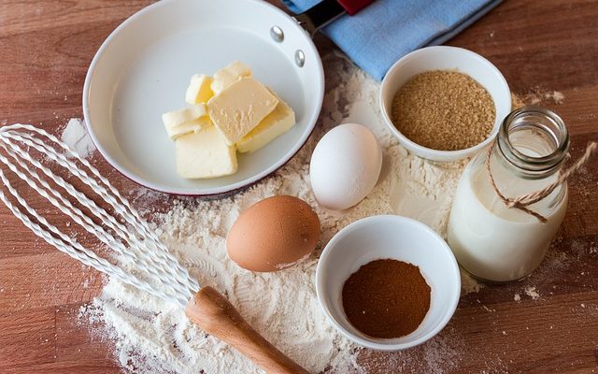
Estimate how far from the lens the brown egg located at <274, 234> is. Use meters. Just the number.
0.617
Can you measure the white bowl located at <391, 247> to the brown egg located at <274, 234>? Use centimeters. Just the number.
7.5
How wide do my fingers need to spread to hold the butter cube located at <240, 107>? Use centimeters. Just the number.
3.1
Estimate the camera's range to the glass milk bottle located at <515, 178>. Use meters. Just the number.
0.567
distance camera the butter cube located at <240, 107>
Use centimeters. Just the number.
67.6
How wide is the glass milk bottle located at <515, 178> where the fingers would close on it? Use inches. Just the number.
2.4
